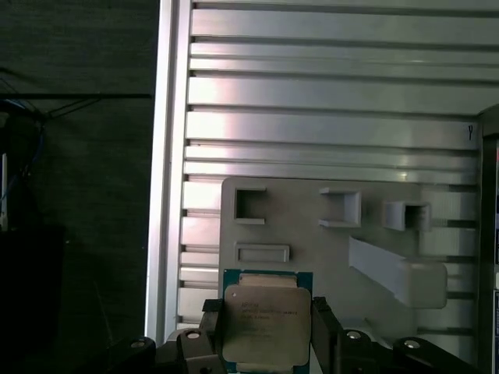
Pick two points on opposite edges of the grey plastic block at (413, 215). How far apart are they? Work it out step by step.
Actual span ≈ 4.4 cm
Opposite edges: (384, 215), (430, 216)
Span in pixels = sqrt((430 - 384)^2 + (216 - 215)^2) = 46 px
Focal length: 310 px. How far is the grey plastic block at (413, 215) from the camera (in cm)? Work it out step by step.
Distance = focal length * actual span / span in pixels = 310 * 4.4 / 46 = 29.7 cm
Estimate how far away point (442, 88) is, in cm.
34.6
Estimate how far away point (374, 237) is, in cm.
33.7
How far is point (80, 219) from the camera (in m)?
1.201
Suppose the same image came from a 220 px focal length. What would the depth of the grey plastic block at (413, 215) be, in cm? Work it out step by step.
Distance = focal length * actual span / span in pixels = 220 * 4.4 / 46 = 21.0 cm
